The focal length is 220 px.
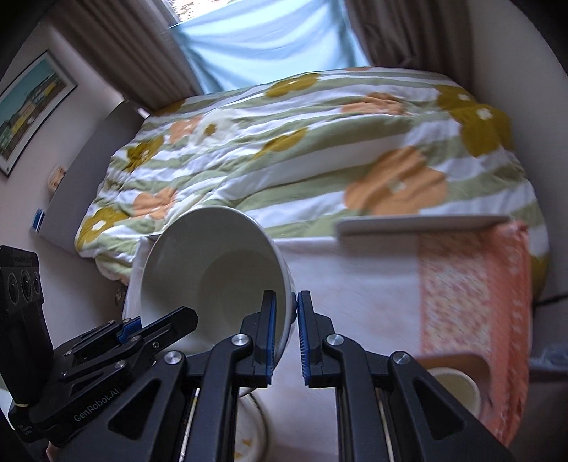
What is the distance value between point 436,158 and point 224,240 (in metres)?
0.596

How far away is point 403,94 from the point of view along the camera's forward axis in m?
0.596

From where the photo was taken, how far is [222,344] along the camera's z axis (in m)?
0.074

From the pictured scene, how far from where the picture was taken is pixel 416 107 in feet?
1.907

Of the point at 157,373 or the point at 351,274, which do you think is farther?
the point at 351,274

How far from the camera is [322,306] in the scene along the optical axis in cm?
25.9

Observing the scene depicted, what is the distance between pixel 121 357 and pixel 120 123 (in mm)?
1621

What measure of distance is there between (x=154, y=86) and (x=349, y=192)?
4.762 feet

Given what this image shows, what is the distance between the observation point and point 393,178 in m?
0.487

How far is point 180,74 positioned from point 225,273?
1.484 metres

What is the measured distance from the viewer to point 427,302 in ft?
0.702

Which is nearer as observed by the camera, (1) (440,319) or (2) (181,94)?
(1) (440,319)

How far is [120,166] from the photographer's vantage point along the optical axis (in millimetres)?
882

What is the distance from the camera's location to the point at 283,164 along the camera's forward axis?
567 mm

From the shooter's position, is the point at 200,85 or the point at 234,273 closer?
the point at 234,273

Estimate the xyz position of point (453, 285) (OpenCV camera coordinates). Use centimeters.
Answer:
(21.2, 5.4, 20.7)

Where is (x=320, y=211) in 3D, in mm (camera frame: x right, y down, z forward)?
(91, -75, 538)
